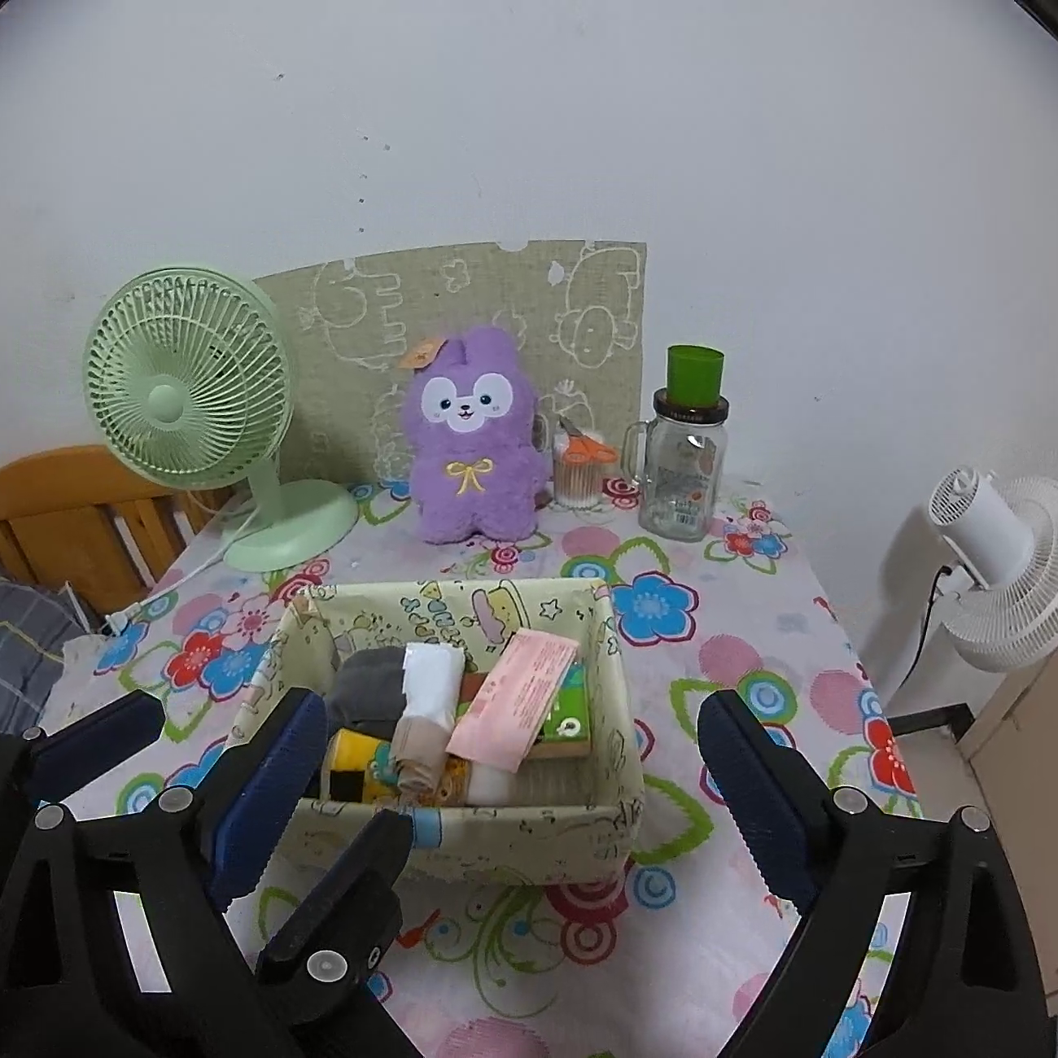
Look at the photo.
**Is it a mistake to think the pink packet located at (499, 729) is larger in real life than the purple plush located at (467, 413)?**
Yes

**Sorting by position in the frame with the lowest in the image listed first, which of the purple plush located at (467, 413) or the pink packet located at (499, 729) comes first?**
The pink packet

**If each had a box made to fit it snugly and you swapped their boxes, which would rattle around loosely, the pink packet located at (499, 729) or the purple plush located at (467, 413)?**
The pink packet

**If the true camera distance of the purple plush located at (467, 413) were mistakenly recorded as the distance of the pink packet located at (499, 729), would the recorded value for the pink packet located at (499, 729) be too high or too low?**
Too high

